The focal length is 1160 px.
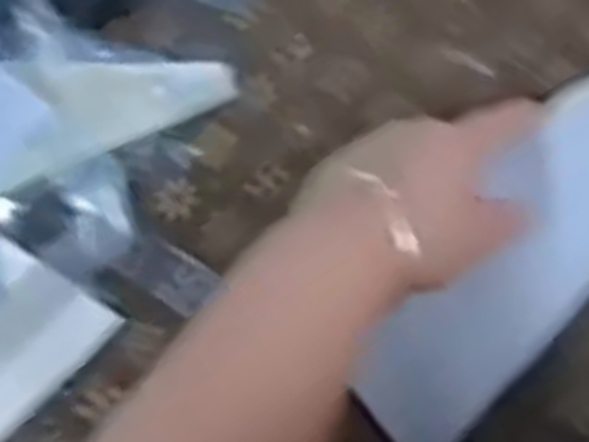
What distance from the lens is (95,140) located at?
607 mm

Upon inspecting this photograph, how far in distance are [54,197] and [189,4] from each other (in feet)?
0.407

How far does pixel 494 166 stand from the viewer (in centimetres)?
55.4

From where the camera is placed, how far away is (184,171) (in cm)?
60.6

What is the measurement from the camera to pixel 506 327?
0.552m

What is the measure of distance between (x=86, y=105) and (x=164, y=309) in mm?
113

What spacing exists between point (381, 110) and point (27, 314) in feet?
0.672

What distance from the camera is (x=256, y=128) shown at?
609 mm

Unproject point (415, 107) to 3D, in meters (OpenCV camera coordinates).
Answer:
(0.063, -0.059, 0.597)

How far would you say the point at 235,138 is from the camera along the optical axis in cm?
60.9

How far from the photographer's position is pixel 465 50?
60.2 centimetres

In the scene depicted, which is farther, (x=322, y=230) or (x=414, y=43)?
(x=414, y=43)

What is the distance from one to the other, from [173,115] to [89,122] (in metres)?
0.042

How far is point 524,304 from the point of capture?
1.820 ft

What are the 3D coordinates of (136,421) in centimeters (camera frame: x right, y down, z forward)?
(-5.0, 6.5, 39.0)

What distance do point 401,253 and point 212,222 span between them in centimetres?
15.0

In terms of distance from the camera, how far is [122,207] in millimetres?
599

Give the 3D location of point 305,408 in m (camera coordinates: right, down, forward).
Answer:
(0.005, 0.067, 0.424)

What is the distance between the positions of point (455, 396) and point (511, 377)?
30 millimetres
